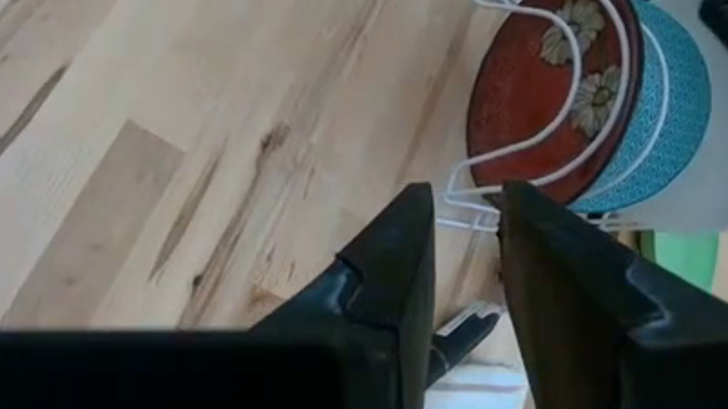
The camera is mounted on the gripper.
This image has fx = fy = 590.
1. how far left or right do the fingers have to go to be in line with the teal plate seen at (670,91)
Right 21.4 centimeters
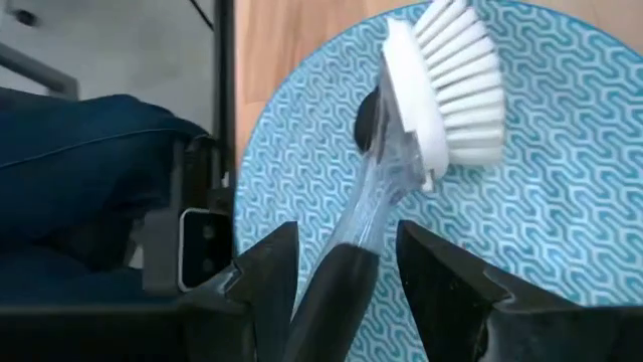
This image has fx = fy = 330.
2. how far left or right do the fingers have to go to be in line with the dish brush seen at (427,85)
Right 3.5 centimeters
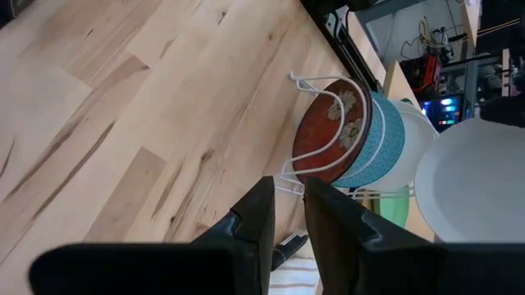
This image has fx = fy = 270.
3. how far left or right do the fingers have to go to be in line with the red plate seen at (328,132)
Right 11.4 centimeters
